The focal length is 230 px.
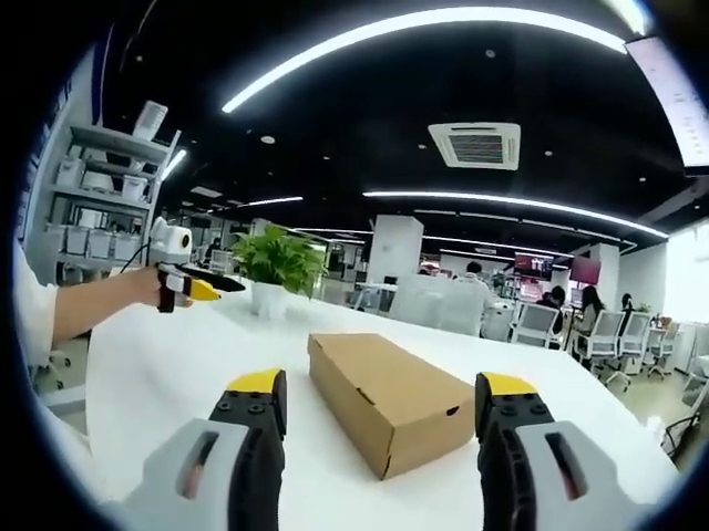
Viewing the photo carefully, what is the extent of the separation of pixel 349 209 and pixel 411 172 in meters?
2.055

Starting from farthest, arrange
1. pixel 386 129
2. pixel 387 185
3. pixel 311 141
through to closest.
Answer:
pixel 387 185 → pixel 311 141 → pixel 386 129

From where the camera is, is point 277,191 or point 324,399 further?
point 277,191

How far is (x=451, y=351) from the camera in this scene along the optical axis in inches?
28.64

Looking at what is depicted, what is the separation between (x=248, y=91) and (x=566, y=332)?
5.232 meters

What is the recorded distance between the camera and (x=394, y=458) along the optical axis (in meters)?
0.185

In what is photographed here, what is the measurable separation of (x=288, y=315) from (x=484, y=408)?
2.962 feet

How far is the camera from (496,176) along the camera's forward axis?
112.66 inches

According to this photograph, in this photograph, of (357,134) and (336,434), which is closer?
(336,434)

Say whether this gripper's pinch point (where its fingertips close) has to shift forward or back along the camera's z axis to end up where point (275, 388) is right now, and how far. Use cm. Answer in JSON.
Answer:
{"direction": "back", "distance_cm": 4.3}

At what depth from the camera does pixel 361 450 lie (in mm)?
227

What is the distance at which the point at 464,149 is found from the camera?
2.251 meters

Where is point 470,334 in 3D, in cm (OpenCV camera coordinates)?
(48.0, 32.2, 104.6)

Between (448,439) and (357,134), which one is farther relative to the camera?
(357,134)

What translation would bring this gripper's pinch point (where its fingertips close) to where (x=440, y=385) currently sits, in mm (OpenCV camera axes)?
(80, 102, 150)

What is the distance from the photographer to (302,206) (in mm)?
5074

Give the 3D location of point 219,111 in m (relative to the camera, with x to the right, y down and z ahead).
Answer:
(-1.964, -2.036, 1.982)

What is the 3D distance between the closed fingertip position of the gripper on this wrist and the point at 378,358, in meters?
0.248

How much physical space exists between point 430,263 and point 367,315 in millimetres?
3910

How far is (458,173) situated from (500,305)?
199.4 cm

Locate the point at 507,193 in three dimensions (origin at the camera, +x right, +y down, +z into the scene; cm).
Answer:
(222.0, -125.2, 322.2)

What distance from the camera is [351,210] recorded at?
5075 millimetres

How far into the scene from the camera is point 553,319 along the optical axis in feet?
6.380

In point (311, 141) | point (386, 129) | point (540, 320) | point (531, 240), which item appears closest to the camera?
point (540, 320)

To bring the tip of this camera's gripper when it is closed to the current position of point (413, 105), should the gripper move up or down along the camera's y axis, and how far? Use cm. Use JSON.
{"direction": "up", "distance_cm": 173.4}

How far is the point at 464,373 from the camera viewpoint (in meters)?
0.537

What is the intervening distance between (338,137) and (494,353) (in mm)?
2997
